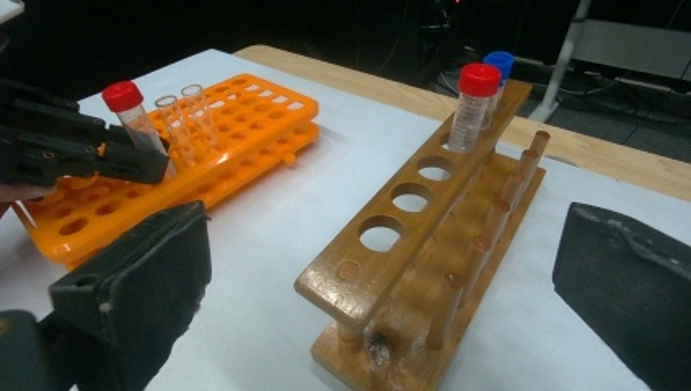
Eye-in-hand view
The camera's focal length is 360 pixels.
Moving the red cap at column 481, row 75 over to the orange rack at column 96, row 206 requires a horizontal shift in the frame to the left.
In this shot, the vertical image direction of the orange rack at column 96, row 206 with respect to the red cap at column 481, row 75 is down.
